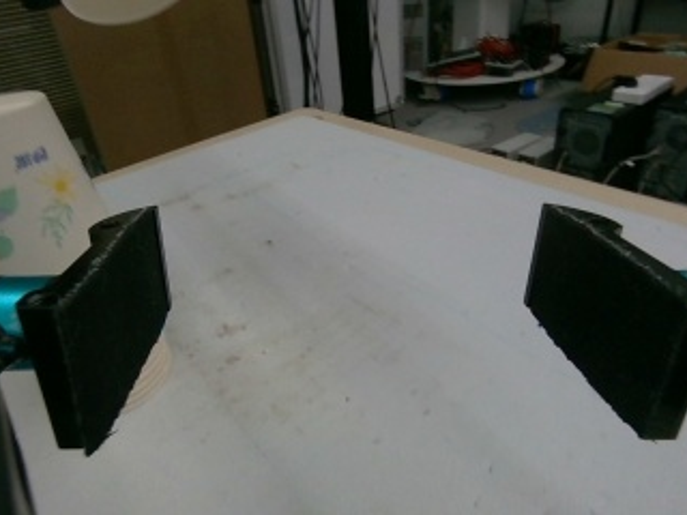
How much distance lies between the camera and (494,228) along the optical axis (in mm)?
407

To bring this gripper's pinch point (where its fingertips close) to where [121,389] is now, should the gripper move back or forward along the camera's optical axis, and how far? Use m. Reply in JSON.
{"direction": "back", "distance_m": 0.034}

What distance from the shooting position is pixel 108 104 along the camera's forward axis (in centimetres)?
184.8

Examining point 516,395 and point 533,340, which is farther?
point 533,340

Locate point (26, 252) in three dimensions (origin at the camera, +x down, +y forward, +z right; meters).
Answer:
(-0.002, 0.206, -0.147)

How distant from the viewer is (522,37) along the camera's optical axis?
9.749ft

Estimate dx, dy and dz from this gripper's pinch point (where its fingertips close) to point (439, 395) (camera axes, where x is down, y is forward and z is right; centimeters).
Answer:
(7.1, 15.3, 5.2)

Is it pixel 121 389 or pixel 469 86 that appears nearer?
pixel 121 389

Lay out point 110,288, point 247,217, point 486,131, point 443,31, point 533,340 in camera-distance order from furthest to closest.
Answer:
1. point 443,31
2. point 486,131
3. point 247,217
4. point 533,340
5. point 110,288

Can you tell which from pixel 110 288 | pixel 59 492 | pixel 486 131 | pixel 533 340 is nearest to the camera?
pixel 110 288

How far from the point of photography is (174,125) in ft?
6.705

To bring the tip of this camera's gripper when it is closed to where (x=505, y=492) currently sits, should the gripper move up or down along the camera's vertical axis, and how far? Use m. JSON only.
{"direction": "down", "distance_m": 0.101}

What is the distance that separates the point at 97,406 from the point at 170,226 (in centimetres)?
42.1

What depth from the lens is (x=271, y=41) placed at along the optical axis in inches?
87.10

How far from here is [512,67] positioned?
8.884 ft

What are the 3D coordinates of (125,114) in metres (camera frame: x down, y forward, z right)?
(-0.604, 1.904, -0.922)

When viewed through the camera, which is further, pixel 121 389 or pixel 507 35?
pixel 507 35

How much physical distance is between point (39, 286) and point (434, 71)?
3.105 m

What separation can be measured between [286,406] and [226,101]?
6.907 ft

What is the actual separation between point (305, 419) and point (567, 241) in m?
0.201

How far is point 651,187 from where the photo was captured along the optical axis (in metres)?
1.547

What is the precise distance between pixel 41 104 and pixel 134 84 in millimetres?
1936

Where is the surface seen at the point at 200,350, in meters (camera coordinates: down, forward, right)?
(0.063, 0.311, -0.097)

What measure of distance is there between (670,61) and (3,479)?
230.5cm

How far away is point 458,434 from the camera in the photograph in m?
0.244

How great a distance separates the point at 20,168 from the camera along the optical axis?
0.639ft

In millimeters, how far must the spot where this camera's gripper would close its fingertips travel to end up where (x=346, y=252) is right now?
283
